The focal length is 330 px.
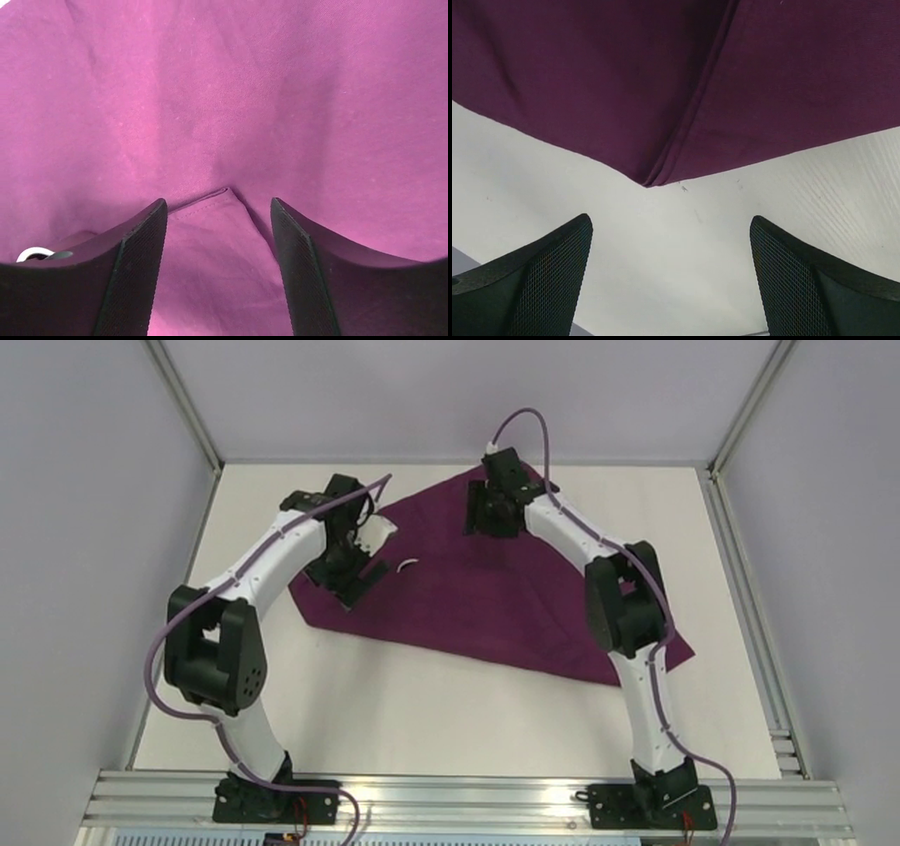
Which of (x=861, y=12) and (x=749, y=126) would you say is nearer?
(x=861, y=12)

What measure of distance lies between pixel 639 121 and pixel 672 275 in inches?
7.38

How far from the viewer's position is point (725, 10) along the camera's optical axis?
177mm

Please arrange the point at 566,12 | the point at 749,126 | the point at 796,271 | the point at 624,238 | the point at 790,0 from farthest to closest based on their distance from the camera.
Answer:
the point at 624,238, the point at 749,126, the point at 566,12, the point at 790,0, the point at 796,271

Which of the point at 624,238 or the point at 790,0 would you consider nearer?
the point at 790,0

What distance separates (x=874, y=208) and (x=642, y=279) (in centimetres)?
23.7

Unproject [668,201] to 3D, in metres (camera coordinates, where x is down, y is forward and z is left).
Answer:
(0.028, 0.275, 0.006)

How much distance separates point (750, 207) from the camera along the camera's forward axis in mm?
266

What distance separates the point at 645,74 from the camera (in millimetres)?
206

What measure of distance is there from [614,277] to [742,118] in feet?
0.795

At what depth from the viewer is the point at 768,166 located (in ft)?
0.782

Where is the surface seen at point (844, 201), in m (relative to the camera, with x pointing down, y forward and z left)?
(0.026, 0.248, -0.129)

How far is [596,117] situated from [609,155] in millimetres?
32

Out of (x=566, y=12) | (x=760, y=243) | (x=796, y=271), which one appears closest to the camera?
(x=796, y=271)

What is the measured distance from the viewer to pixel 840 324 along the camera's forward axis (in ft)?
0.224

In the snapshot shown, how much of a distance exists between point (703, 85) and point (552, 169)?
149 millimetres

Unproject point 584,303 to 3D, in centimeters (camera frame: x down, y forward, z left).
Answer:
(17.6, 41.2, 11.7)

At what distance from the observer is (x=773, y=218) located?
27.1cm

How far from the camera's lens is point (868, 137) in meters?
0.213

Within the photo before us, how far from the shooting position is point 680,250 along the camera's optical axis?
314 mm

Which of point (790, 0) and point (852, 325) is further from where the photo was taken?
point (790, 0)

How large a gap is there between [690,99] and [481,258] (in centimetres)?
33.2

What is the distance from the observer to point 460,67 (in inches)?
8.71
